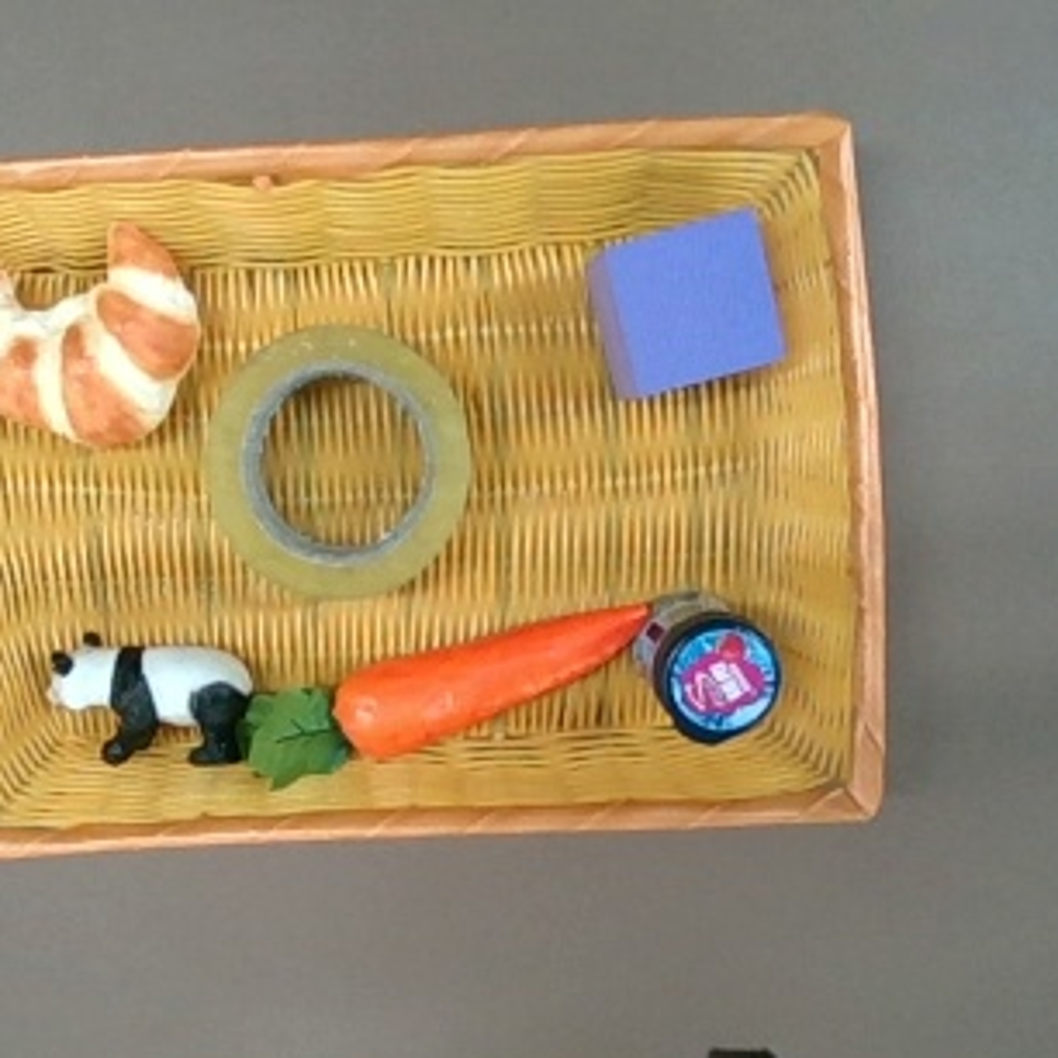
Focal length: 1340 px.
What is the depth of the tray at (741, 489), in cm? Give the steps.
Real span ≈ 28.1 cm
Opposite edges: (358, 144), (396, 835)
Apparent span = √((396 - 358)² + (835 - 144)²) = 692 px
Distance from the camera = focal length × real span / apparent span = 1340 × 28.1 / 692 = 54.4 cm
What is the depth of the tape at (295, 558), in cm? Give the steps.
Real span ≈ 11.2 cm
Opposite edges: (337, 326), (337, 596)
Apparent span = 596 - 326 = 270 px
Distance from the camera = focal length × real span / apparent span = 1340 × 11.2 / 270 = 55.6 cm
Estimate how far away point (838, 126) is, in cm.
51.9
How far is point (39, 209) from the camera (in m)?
0.553
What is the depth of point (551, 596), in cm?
61.0
